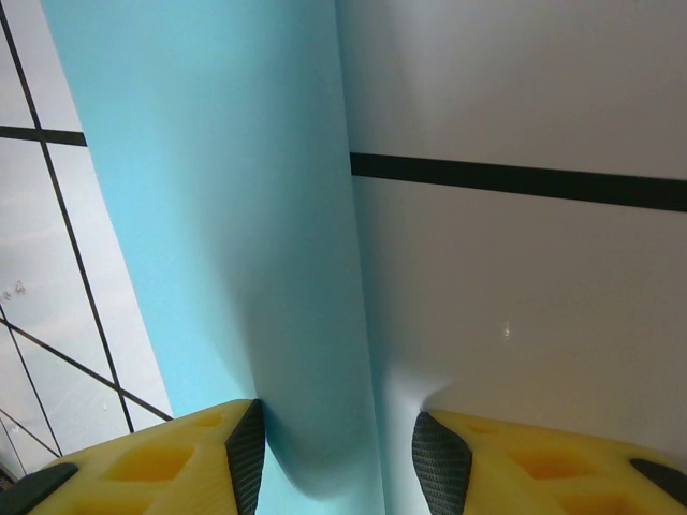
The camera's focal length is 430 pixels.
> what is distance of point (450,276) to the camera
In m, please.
0.063 m
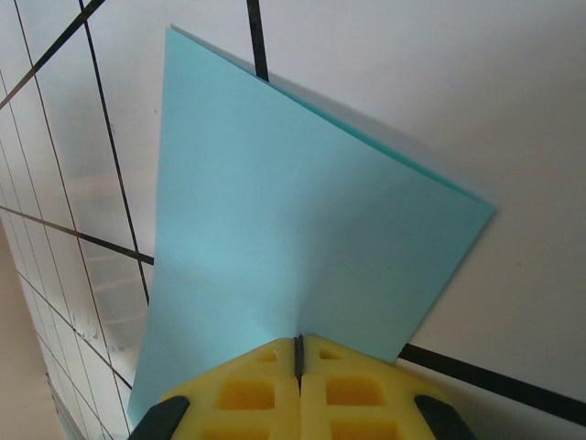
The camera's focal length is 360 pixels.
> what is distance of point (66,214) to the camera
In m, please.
0.238 m
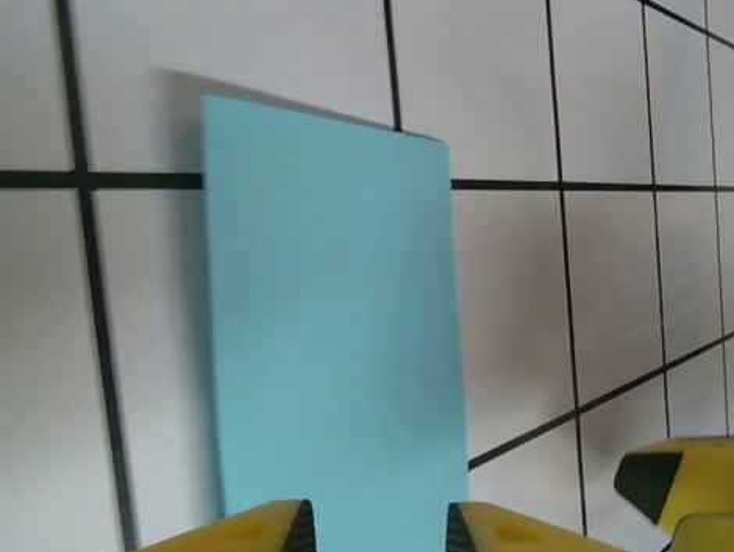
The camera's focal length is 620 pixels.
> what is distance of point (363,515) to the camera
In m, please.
0.183 m
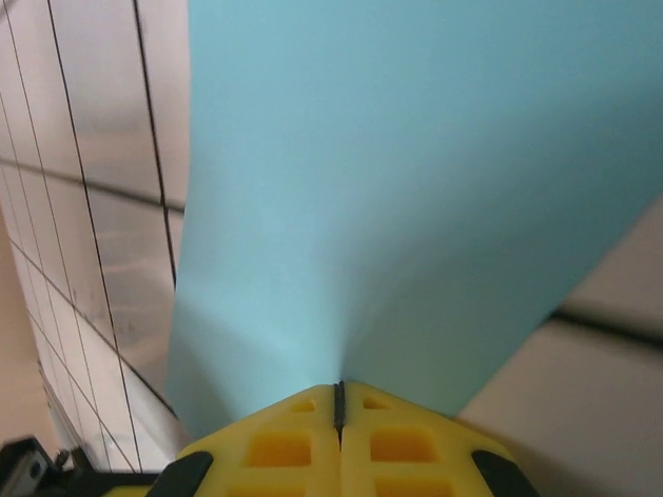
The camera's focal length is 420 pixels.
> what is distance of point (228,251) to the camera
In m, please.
0.120 m
